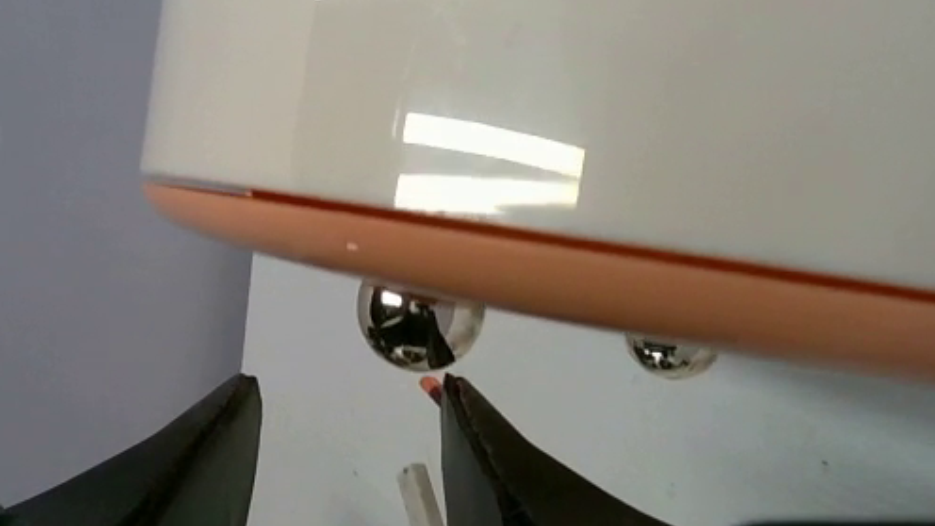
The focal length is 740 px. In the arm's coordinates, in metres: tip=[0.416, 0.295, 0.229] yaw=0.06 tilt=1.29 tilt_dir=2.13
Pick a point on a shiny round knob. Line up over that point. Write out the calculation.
Shiny round knob: pixel (415, 330)
Going straight down, the gripper lands at: (876, 402)
Error right in the picture: about 0.026 m, after correcting for the viewing angle (in raw pixels, the point is left of the landing spot)
Error up in the picture: about 0.010 m
Picture right, in the arm's axes = (cos(yaw), sin(yaw)) = (cos(0.06), sin(0.06)) = (0.998, 0.060)
Picture up, in the arm's axes = (-sin(yaw), cos(yaw)) = (-0.060, 0.998)
Move = error right * picture right + error up * picture up = 0.026 * (0.998, 0.060) + 0.010 * (-0.060, 0.998) = (0.025, 0.012) m
New position = tip + move = (0.416, 0.295) + (0.025, 0.012) = (0.441, 0.307) m
Length of the move = sqrt(0.025^2 + 0.012^2) = 0.028 m
Lined up already (within 0.02 m)? 0.028 >= 0.02, so no
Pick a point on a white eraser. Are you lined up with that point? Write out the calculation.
White eraser: pixel (415, 489)
Going straight down, the gripper lands at: (876, 402)
Error right in the picture: about -0.276 m
Error up in the picture: about -0.057 m
Picture right, in the arm's axes = (cos(yaw), sin(yaw)) = (cos(0.06), sin(0.06)) = (0.998, 0.060)
Picture up, in the arm's axes = (-sin(yaw), cos(yaw)) = (-0.060, 0.998)
Move = error right * picture right + error up * picture up = -0.276 * (0.998, 0.060) + (-0.057) * (-0.060, 0.998) = (-0.272, -0.073) m
New position = tip + move = (0.416, 0.295) + (-0.272, -0.073) = (0.144, 0.222) m
Length of the move = sqrt((-0.272)^2 + (-0.073)^2) = 0.282 m
Lined up (within 0.02 m)? 0.282 >= 0.02, so no
